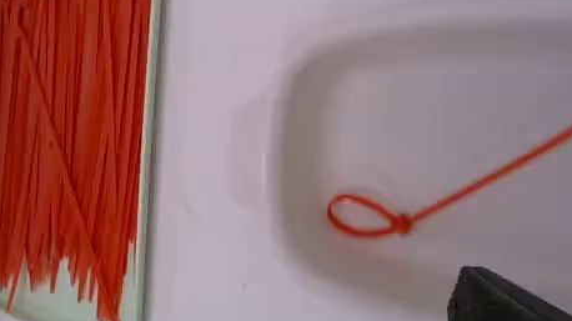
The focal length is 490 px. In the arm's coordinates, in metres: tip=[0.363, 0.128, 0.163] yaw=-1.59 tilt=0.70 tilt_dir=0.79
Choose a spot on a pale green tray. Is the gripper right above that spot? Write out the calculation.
Pale green tray: pixel (58, 314)
Where the gripper would land: (415, 184)
Error right in the image ≈ -0.285 m
Error up in the image ≈ -0.124 m
Image right, in the arm's axes = (cos(yaw), sin(yaw)) = (cos(-1.59), sin(-1.59)) = (-0.019, -1.000)
Image up, in the arm's axes = (-sin(yaw), cos(yaw)) = (1.000, -0.019)
Move = error right · image right + error up · image up = -0.285 · (-0.019, -1.000) + (-0.124) · (1.000, -0.019) = (-0.119, 0.287) m
Goal = tip + move = (0.363, 0.128) + (-0.119, 0.287) = (0.244, 0.415) m
Length of the move = √((-0.119)² + 0.287²) = 0.311 m
Lined up (within 0.02 m)? 0.311 ≥ 0.02, so no
